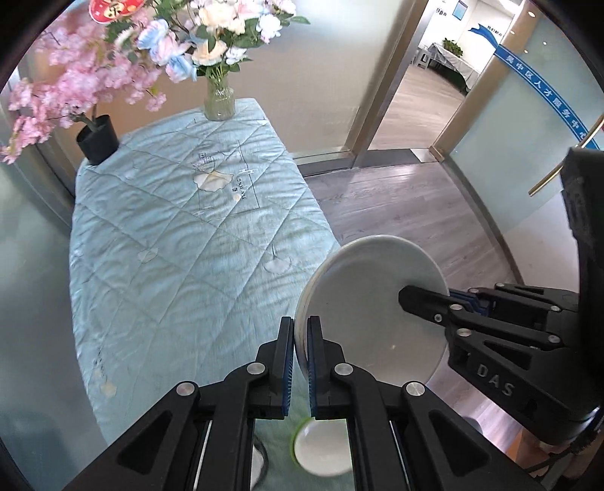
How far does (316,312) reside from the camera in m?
0.126

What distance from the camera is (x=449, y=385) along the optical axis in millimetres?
860

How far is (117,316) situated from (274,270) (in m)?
0.317

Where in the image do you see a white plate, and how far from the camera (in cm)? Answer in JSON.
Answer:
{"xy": [363, 309], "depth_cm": 13.8}

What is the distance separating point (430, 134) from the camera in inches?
62.54

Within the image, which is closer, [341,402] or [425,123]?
[341,402]

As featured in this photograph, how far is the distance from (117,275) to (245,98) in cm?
63.5

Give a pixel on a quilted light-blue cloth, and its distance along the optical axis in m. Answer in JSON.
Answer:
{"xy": [170, 233], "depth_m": 0.398}

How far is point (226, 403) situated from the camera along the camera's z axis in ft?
0.177

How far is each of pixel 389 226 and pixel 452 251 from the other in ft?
1.441

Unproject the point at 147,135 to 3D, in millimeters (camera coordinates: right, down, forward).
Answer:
(-446, -364, 482)

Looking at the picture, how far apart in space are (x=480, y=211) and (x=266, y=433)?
185.2 cm

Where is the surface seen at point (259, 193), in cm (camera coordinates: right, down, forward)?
(-9.1, -14.3, 46.4)

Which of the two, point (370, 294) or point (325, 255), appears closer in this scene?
point (370, 294)

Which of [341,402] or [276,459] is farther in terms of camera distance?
[276,459]

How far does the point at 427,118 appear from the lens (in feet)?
5.646

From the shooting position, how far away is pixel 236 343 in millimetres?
350

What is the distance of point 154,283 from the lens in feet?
1.177

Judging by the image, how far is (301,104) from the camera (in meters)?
0.780
